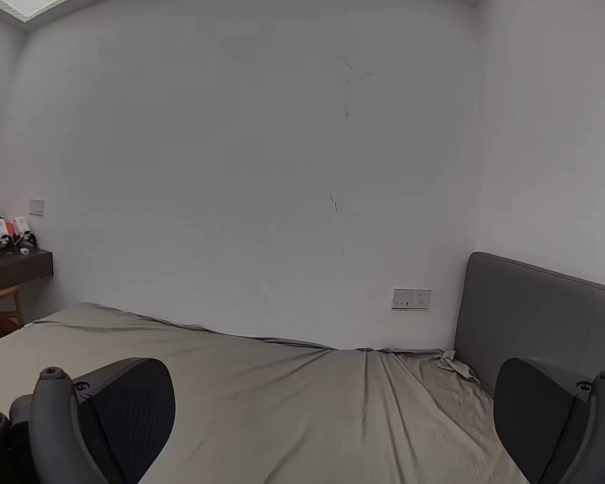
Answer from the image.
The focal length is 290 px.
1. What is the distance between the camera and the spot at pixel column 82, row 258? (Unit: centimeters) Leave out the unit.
130.5
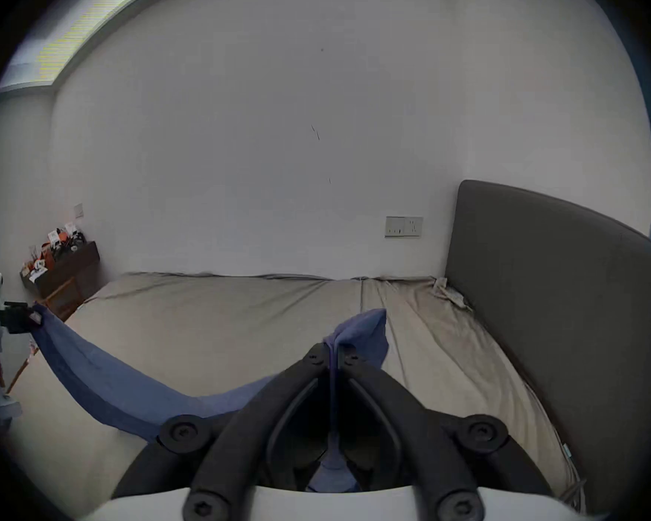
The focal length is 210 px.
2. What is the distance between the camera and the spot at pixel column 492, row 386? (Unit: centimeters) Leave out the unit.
39.2
